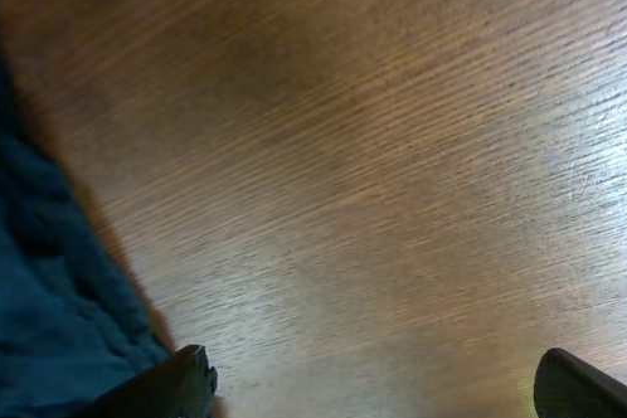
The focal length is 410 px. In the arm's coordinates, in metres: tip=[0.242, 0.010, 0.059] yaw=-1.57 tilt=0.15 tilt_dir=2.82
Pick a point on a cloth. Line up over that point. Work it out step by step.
Cloth: at (64, 339)
Where the gripper would land: (383, 208)
Gap right in the image: about -0.164 m
Gap up in the image: about -0.087 m
Image right, in the arm's axes = (cos(yaw), sin(yaw)) = (cos(-1.57), sin(-1.57)) = (0.001, -1.000)
Image up, in the arm's axes = (-sin(yaw), cos(yaw)) = (1.000, 0.001)
Move = gap right * image right + gap up * image up = -0.164 * (0.001, -1.000) + (-0.087) * (1.000, 0.001) = (-0.087, 0.164) m
New position = tip + move = (0.242, 0.010) + (-0.087, 0.164) = (0.155, 0.174) m
Length of the move = sqrt((-0.087)^2 + 0.164^2) = 0.186 m
Lined up before moving (within 0.02 m)? 0.186 >= 0.02, so no
